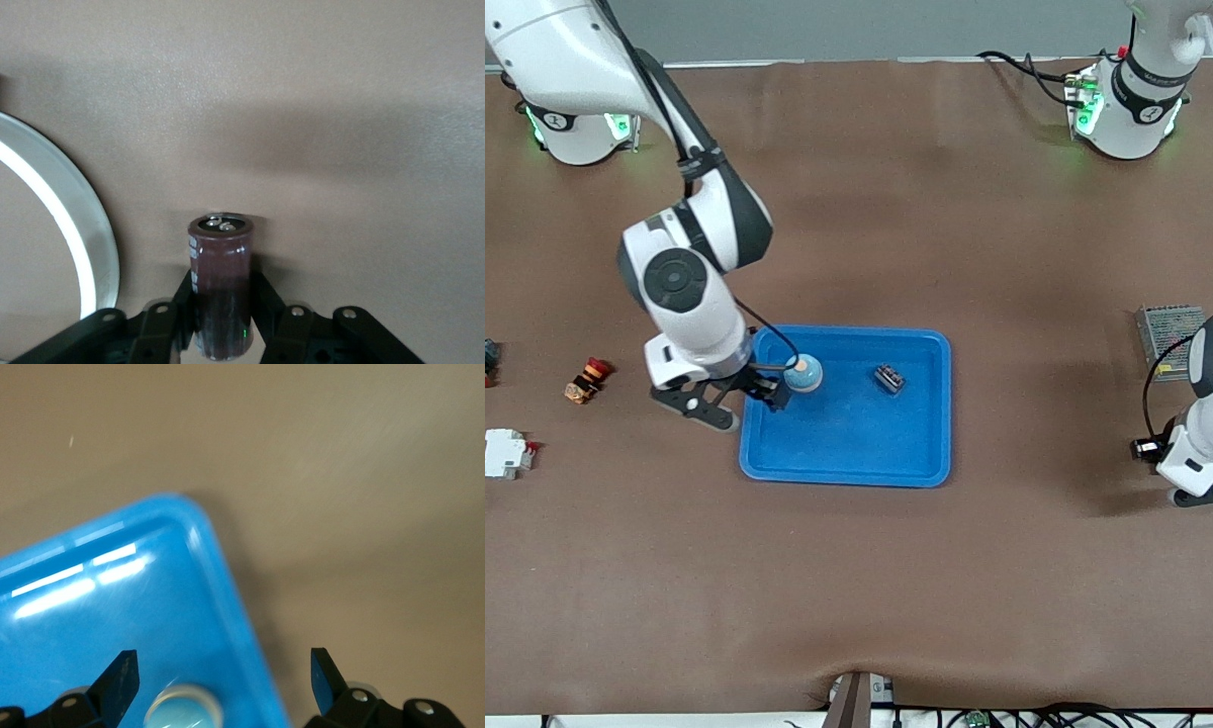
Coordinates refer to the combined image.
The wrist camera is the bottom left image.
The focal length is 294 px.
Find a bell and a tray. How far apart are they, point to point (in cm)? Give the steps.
Bell: at (183, 709), depth ≈ 23.5 cm
Tray: at (91, 622), depth ≈ 25.2 cm
Difference across the image ≈ 10.6 cm
Depth difference = 25.2 - 23.5 = 1.7 cm
Straight-line distance = √(difference across the image² + depth difference²) = √(10.6² + 1.7²) = 10.7 cm
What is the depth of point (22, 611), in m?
0.253
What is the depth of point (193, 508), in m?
0.210
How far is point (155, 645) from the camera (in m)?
0.250
